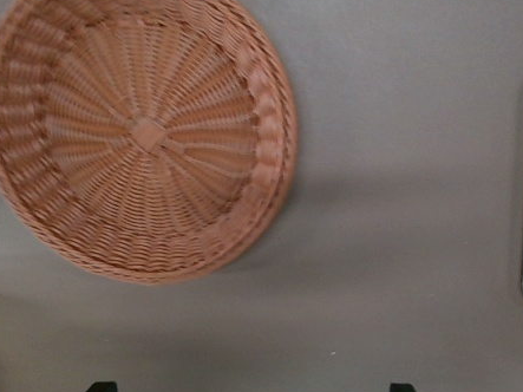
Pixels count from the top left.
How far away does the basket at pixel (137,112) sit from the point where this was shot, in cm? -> 45.1 centimeters
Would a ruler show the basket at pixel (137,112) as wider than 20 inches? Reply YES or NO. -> NO
